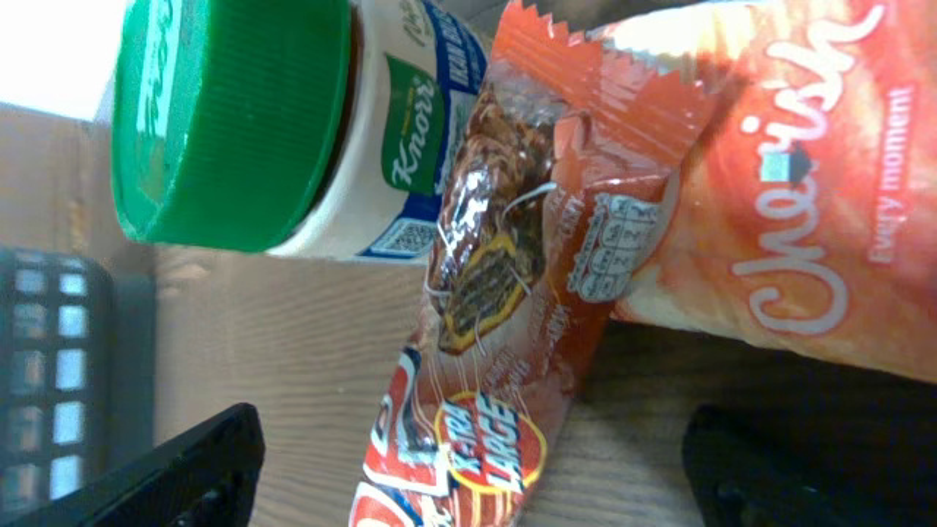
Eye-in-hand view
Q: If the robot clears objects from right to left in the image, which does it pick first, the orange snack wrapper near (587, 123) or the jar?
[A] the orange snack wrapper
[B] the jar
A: A
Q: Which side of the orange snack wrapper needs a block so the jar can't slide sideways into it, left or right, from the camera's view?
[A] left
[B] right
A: A
